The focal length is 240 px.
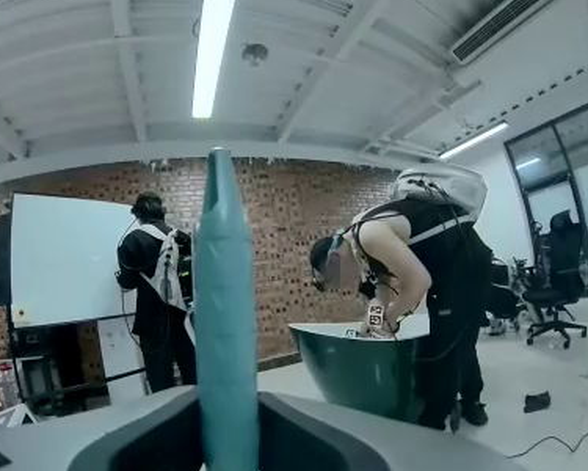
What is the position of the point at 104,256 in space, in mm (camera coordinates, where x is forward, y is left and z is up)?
(1272, 1268, -108)

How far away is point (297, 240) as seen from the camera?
8.970 ft

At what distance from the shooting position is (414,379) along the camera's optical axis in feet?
3.19

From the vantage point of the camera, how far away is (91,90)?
59.58 inches

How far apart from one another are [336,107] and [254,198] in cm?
147.9

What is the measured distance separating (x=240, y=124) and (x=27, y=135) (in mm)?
2482

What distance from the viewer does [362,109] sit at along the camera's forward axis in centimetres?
287.8

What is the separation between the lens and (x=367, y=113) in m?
2.99

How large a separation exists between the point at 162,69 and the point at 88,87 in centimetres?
69.1

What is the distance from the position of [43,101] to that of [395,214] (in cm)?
289.9

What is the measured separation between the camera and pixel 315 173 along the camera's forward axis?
10.167ft

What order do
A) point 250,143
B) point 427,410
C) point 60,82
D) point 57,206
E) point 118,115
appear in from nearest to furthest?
point 427,410 → point 57,206 → point 60,82 → point 118,115 → point 250,143

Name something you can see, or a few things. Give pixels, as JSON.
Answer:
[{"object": "broom", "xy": [223, 328]}]

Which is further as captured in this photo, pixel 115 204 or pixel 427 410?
pixel 115 204

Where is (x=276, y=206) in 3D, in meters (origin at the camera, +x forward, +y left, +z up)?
(2.723, 0.189, 0.332)

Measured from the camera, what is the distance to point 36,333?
997 mm

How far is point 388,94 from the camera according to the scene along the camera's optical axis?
2674 millimetres

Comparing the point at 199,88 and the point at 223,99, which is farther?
the point at 223,99
